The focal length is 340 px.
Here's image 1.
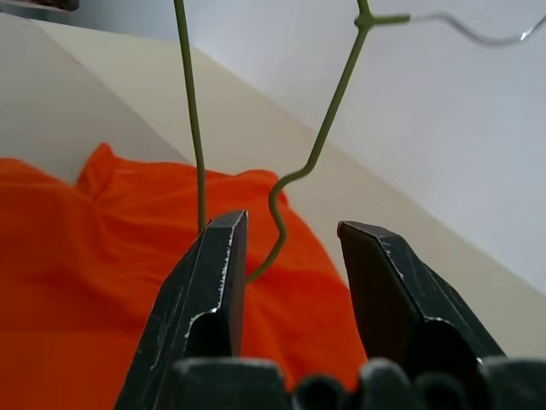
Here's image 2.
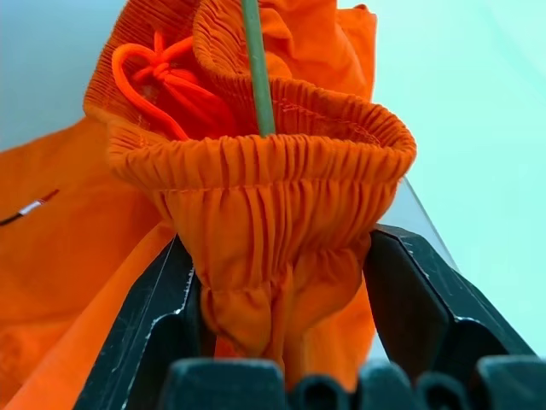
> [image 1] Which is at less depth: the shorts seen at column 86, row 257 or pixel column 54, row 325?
pixel column 54, row 325
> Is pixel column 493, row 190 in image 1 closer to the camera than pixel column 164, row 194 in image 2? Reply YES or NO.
NO
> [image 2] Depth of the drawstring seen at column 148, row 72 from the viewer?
107 mm
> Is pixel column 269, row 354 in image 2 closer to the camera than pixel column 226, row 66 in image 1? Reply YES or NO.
YES
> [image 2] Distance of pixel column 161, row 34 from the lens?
115 mm
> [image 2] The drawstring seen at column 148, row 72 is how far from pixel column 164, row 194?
61 mm
